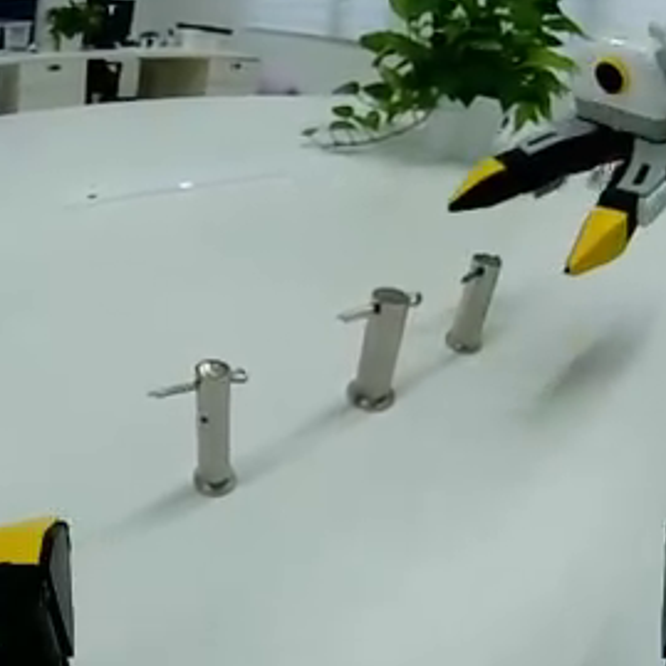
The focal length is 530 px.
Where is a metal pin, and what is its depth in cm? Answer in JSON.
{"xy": [464, 337], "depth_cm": 34.7}
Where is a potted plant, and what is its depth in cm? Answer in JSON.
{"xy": [464, 48], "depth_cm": 78.9}
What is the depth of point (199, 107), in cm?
102.8
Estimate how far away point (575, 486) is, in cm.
24.9
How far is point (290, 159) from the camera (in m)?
0.72
